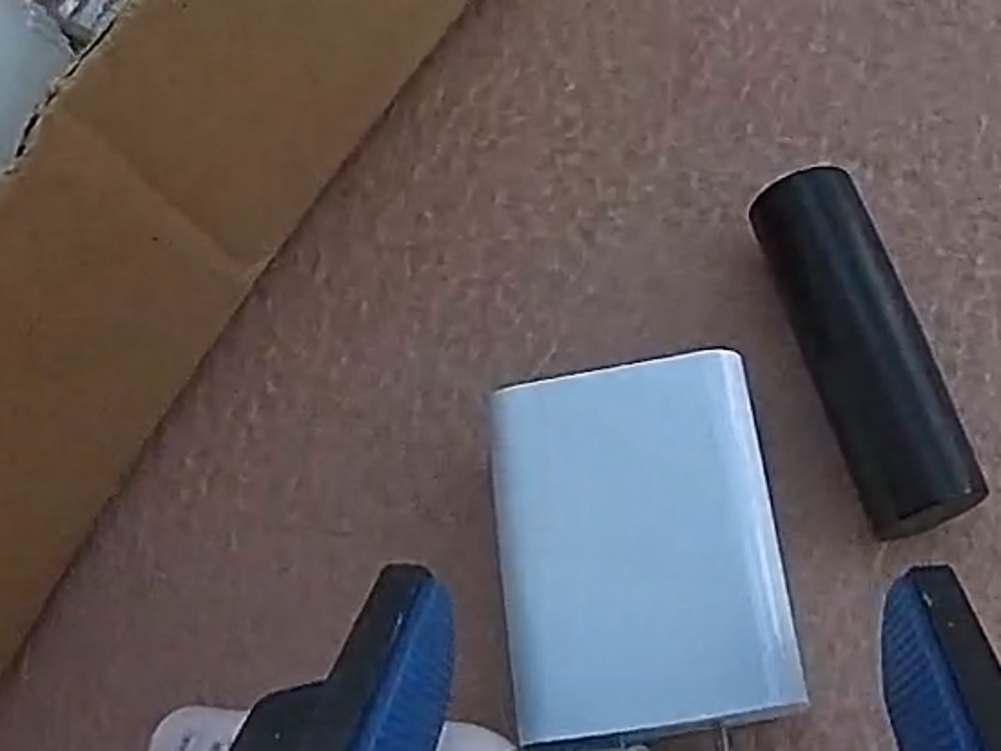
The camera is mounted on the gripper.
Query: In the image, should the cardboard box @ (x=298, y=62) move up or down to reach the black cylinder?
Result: down
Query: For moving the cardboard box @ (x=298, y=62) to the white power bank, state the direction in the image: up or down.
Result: down
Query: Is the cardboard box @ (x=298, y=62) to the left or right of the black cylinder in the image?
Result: left
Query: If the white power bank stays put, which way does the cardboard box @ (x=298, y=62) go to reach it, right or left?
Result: right
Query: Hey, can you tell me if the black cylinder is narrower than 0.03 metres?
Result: yes
